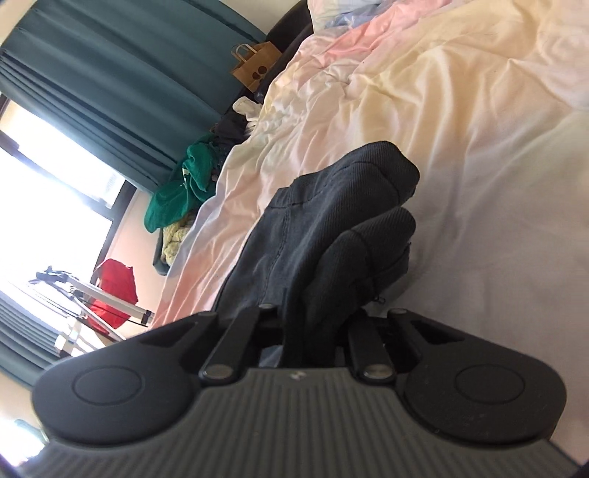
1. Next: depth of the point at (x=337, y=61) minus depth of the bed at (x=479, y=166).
30.7 centimeters.
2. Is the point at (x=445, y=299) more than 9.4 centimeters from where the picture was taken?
Yep.
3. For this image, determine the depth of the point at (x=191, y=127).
150.6 centimeters.
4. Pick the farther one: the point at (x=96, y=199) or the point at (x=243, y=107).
The point at (x=96, y=199).
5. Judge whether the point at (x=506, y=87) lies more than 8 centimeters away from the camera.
Yep.
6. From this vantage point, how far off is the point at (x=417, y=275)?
16.8 centimeters.
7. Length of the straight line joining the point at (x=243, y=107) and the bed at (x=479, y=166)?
128.5 centimeters.
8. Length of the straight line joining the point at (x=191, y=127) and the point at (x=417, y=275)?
166.4 centimeters.
